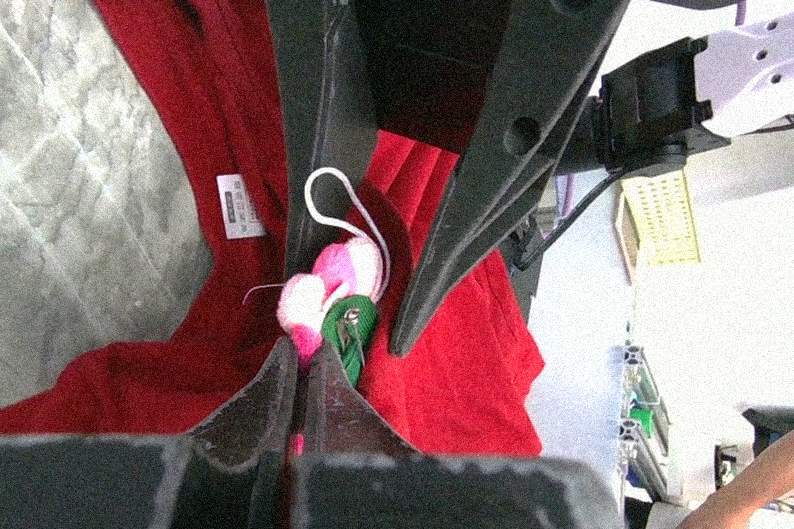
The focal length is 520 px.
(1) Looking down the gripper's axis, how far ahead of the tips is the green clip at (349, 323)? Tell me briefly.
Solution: 0.9 centimeters ahead.
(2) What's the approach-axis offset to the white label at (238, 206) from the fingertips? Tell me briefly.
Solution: Looks like 7.5 centimeters.
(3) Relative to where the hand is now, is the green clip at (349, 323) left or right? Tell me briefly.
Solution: Confirmed: right.
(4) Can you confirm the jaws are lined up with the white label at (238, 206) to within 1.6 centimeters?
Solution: no
